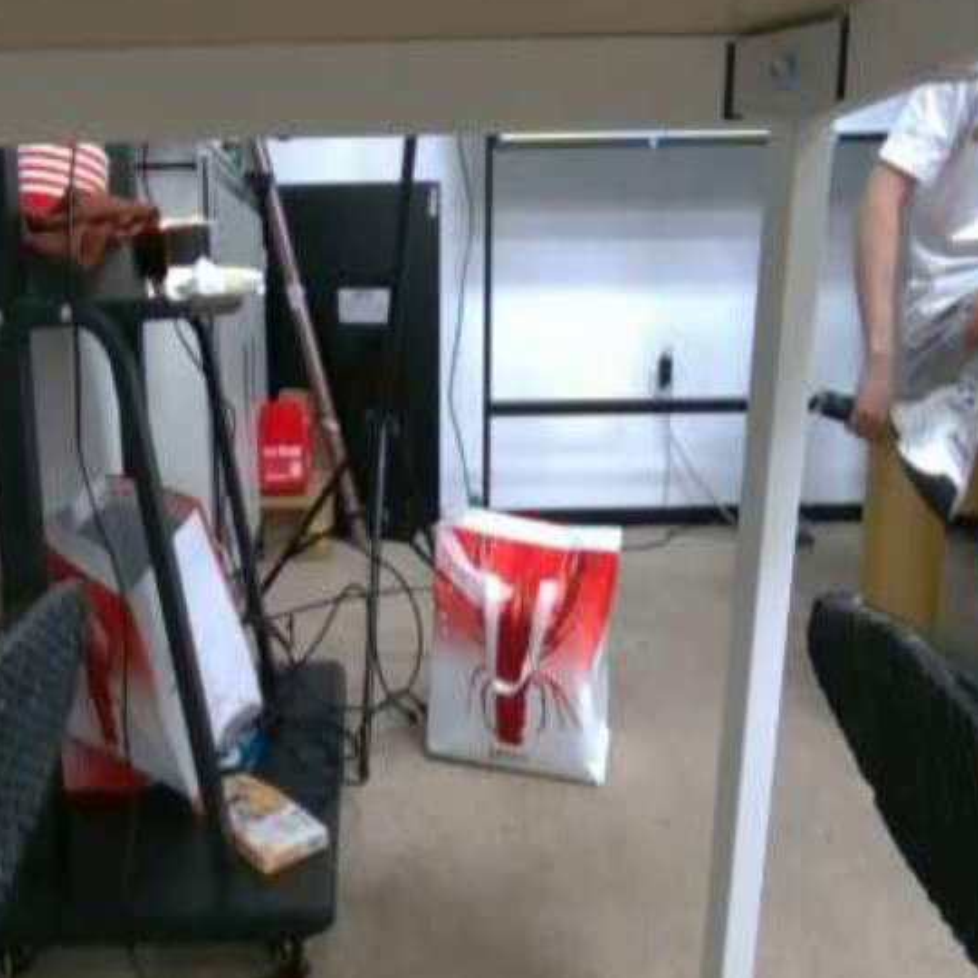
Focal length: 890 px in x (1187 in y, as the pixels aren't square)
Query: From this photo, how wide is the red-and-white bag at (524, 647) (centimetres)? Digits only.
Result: 29.1
